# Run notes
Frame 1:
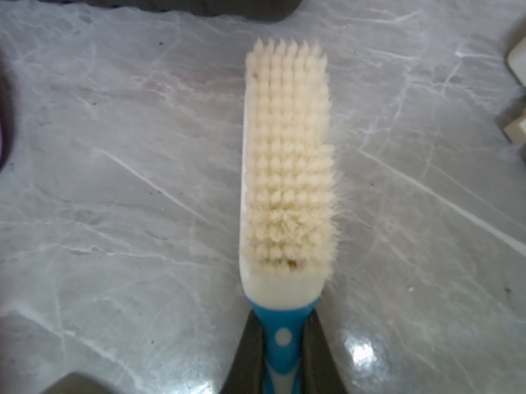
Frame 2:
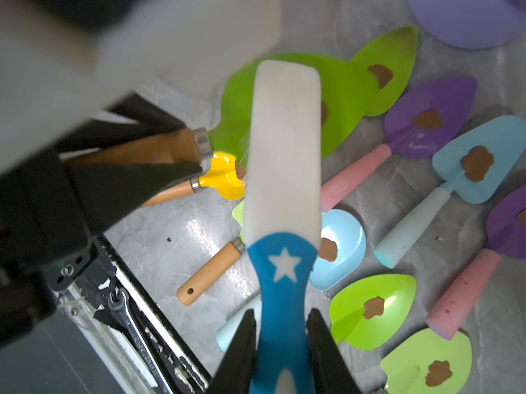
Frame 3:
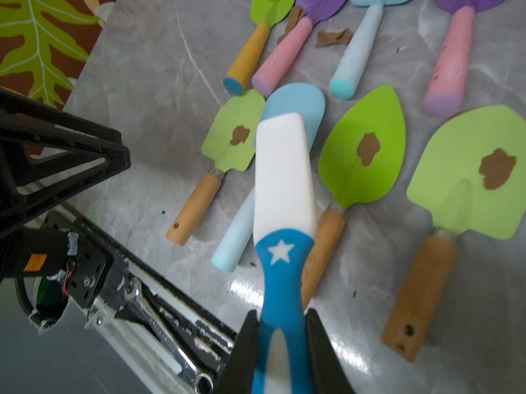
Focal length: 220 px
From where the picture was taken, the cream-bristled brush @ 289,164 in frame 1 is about 0.078 m away.
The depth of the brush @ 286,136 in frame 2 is 0.100 m.
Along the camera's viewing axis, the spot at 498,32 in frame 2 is 0.203 m out.
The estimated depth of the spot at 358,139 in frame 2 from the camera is 0.260 m.
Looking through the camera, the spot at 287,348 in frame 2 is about 0.072 m away.
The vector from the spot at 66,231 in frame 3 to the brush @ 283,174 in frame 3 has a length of 0.399 m.
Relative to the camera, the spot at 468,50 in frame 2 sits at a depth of 0.243 m.
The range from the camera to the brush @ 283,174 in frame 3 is 0.127 m.
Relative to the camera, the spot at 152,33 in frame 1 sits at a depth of 0.119 m.
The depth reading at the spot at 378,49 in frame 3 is 0.224 m.
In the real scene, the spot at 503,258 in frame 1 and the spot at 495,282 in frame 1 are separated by 0.011 m, point to point.
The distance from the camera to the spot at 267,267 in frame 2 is 0.083 m.
